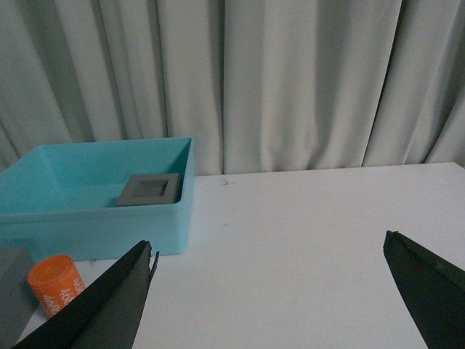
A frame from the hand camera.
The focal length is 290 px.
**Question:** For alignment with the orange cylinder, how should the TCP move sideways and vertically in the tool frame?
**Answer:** left: 20.4 centimetres, down: 18.7 centimetres

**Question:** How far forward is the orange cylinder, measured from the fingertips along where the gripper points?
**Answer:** 14.0 centimetres

